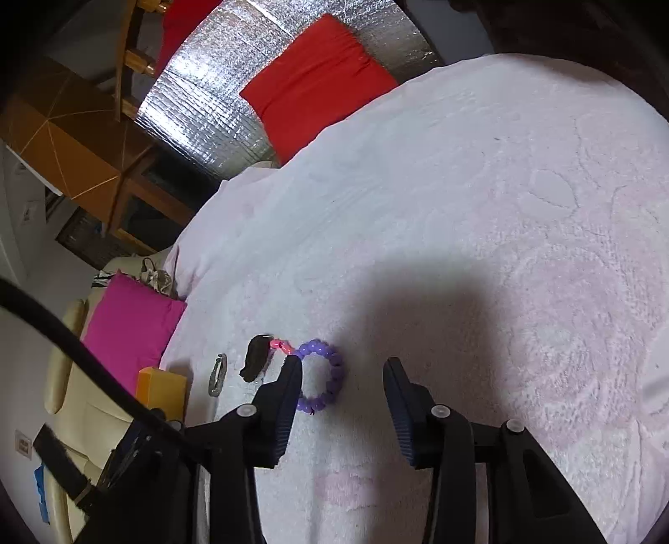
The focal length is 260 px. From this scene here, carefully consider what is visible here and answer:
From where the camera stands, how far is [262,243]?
37.6cm

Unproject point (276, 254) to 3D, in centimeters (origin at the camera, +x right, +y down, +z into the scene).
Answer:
(-8.0, -5.2, 32.2)

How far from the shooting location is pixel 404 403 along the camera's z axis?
0.083 m

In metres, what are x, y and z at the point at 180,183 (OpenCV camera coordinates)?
(-0.663, -0.464, 0.858)

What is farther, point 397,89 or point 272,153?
point 272,153

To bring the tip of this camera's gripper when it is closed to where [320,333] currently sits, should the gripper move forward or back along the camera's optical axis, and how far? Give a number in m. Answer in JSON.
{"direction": "forward", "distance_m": 0.077}

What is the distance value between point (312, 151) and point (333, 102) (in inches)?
9.22

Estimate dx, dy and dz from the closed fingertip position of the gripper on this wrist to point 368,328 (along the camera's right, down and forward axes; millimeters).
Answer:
(20, -13, 49)

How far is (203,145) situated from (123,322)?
0.739 m

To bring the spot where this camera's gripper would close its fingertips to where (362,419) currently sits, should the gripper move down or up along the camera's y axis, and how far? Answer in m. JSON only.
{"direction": "down", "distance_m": 0.041}

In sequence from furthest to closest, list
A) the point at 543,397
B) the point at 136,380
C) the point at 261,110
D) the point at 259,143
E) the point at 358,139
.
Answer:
the point at 259,143, the point at 261,110, the point at 136,380, the point at 358,139, the point at 543,397

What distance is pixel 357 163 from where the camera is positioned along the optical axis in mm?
303

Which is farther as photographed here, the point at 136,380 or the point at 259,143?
the point at 259,143

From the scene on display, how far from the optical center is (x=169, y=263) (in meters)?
0.667

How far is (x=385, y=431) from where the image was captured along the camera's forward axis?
134 millimetres

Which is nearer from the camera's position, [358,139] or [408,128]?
[408,128]

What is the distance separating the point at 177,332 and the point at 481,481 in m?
0.675

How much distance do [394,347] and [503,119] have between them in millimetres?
251

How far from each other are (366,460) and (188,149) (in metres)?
1.179

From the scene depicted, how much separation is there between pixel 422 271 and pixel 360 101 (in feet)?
1.898

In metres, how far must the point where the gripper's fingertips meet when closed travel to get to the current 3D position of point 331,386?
0.051

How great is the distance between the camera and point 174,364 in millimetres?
457

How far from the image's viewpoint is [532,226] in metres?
0.128

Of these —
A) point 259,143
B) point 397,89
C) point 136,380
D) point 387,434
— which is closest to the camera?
point 387,434

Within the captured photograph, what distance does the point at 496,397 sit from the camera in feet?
0.346

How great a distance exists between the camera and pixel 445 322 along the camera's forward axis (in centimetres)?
14.4

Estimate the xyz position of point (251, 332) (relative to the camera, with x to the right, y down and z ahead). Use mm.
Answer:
(-99, 43, 279)
